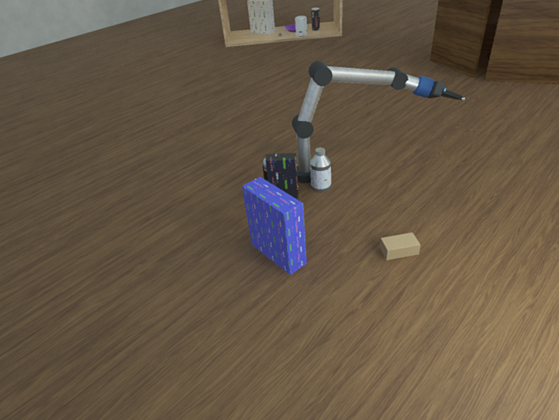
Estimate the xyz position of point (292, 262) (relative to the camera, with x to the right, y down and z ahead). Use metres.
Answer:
(0.033, 0.136, 1.065)

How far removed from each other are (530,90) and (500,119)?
338 millimetres

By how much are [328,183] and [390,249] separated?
35.4cm

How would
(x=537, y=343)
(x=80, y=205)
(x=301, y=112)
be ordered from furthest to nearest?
(x=80, y=205), (x=301, y=112), (x=537, y=343)

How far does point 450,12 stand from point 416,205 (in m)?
1.235

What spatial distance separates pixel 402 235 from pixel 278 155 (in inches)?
16.47

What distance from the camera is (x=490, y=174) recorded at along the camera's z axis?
136.1 cm

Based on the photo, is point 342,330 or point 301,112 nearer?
point 342,330

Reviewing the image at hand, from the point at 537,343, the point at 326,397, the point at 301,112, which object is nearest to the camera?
the point at 326,397

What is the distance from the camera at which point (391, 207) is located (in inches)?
49.92

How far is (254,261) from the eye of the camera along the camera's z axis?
113.2 centimetres

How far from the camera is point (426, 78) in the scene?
1348 mm

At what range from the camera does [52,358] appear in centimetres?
94.2

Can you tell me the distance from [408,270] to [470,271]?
0.499ft

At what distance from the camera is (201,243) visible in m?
1.210

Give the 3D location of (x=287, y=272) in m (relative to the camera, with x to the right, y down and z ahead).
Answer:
(0.022, 0.165, 1.087)

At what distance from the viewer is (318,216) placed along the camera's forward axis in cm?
126.5

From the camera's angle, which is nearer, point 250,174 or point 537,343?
point 537,343

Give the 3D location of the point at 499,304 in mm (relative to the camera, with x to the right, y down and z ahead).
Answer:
(513, 219, 959)

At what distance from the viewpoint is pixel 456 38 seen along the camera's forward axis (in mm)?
1993

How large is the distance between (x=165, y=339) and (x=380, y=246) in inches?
23.75

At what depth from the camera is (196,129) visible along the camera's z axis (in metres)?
1.792
